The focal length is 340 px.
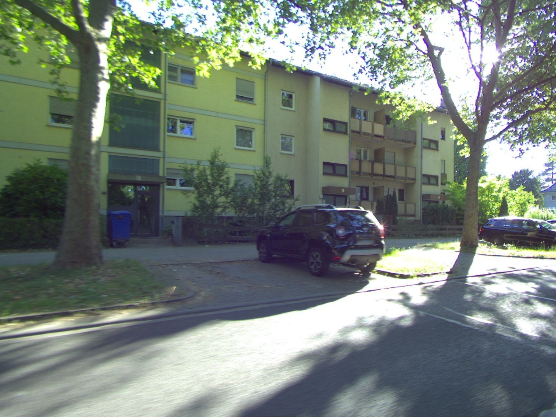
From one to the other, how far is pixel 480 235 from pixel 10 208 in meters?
21.1

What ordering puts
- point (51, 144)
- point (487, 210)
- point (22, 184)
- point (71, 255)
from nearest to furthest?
1. point (71, 255)
2. point (22, 184)
3. point (51, 144)
4. point (487, 210)

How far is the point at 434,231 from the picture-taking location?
22.6 m

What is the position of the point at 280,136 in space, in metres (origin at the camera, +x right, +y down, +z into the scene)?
(0.15, -4.45, 22.10)

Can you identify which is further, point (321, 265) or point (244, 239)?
point (244, 239)

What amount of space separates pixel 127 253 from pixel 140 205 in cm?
1035

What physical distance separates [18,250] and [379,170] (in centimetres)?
2154

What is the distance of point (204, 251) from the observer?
1146 cm

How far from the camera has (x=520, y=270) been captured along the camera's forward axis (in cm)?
937

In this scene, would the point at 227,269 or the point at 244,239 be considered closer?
the point at 227,269

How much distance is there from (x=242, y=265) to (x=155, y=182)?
925cm

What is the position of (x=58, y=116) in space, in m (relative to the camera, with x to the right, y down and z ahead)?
(-12.15, -4.88, 18.94)

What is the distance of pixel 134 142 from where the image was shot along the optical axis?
53.3ft

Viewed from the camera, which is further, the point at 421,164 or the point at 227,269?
the point at 421,164

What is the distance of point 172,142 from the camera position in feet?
60.4

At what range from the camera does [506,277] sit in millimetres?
8168

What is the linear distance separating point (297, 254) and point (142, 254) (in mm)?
5017

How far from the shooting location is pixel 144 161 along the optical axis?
1650 cm

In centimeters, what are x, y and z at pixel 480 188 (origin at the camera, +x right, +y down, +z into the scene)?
(1561, -147, 2648)

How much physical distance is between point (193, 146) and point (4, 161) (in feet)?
27.5

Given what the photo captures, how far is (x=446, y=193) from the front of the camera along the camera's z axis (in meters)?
27.5

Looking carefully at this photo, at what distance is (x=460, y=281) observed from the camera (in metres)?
7.59

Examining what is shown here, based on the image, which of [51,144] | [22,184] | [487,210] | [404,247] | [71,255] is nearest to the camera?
[71,255]
